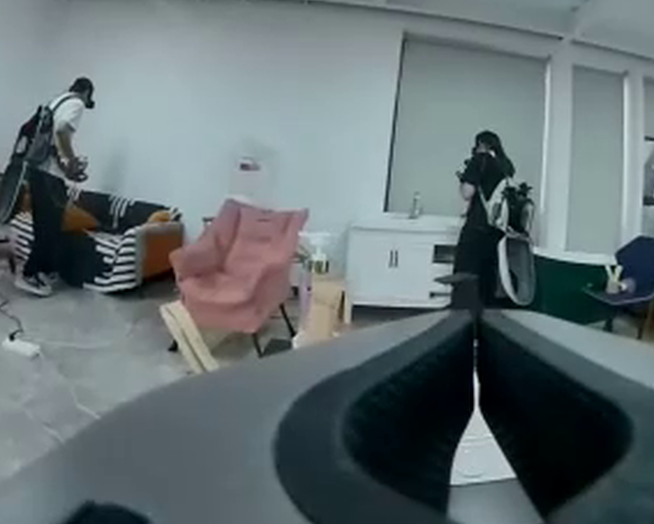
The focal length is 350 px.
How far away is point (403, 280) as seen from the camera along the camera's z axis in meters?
2.77

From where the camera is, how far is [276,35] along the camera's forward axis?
2.96 meters

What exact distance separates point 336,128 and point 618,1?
2750 mm

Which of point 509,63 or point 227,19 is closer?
point 509,63

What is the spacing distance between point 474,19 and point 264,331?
312.0cm

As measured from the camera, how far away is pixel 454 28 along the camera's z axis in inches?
103.44

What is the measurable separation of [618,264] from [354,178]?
2318 millimetres

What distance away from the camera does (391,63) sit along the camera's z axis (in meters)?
2.84

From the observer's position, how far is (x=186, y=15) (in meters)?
3.08

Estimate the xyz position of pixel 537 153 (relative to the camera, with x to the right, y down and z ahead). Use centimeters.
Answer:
(201.9, -97.9, 286.3)

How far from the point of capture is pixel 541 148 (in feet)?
9.33

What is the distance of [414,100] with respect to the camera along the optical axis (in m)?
2.96

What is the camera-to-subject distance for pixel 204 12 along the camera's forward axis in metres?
3.04

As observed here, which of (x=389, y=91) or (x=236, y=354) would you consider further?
(x=389, y=91)

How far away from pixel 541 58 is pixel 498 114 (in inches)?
32.00

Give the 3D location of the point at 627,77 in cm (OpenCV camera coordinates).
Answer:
(314.0, -181.9, 238.2)

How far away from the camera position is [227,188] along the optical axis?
11.020 feet

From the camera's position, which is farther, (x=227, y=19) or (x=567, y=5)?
(x=227, y=19)

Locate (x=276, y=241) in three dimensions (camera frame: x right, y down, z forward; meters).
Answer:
(-0.344, -0.135, 2.537)

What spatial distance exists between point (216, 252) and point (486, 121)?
100.97 inches

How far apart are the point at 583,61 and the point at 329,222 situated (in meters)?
3.09
